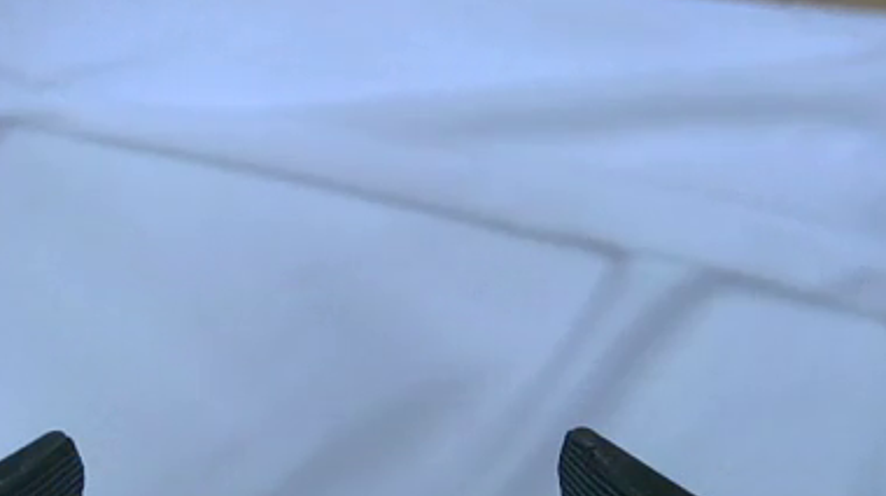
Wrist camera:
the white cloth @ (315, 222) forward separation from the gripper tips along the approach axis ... 156 millimeters.
